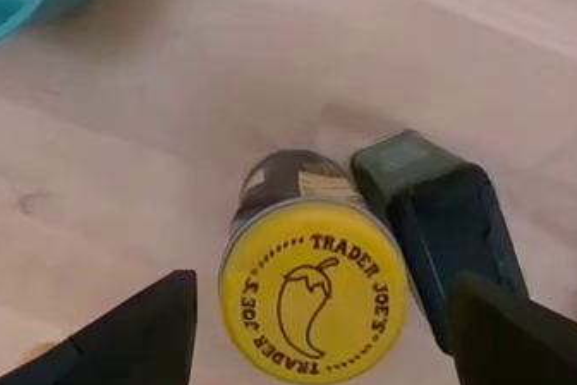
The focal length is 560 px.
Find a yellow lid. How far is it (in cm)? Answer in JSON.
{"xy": [315, 296], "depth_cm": 13.8}
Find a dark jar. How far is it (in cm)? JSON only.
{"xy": [438, 227], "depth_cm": 16.4}
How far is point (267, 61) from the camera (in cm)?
23.0
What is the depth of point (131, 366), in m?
0.07
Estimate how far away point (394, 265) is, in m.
0.14
